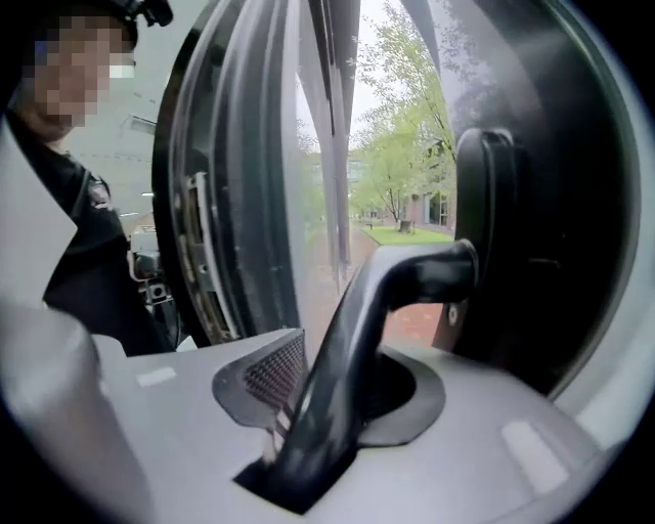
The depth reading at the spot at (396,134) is 3.20 metres.
